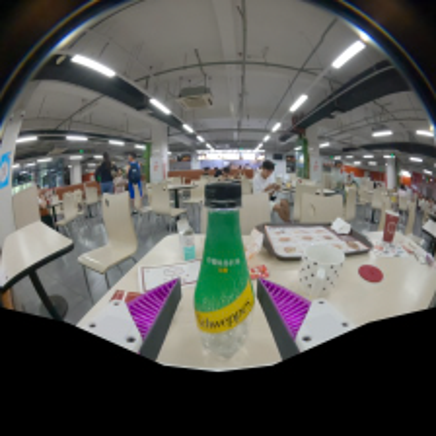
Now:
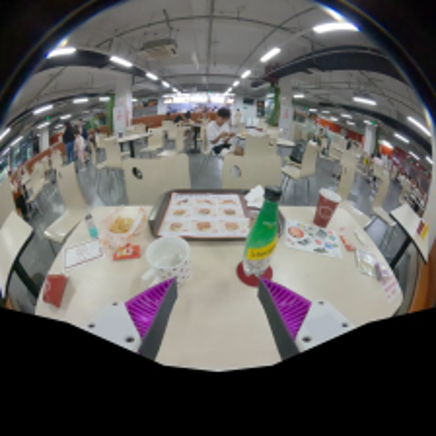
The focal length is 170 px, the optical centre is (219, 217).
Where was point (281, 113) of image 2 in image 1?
[311, 165]
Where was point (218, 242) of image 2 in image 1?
hidden
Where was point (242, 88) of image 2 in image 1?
[271, 143]
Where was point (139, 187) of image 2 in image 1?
hidden
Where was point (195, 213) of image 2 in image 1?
[300, 239]
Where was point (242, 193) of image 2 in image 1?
[326, 225]
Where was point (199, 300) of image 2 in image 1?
[351, 299]
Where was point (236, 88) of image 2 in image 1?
[266, 143]
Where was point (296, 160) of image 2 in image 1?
hidden
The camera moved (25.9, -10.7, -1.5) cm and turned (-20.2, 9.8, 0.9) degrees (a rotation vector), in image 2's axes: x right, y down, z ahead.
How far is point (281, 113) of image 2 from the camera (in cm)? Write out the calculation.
Match in image 1: (311, 165)
Lens distortion: too large to triangulate
Depth: about 510.4 cm
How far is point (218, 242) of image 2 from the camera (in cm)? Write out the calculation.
Match in image 1: hidden, so can't triangulate
Depth: about 46.8 cm
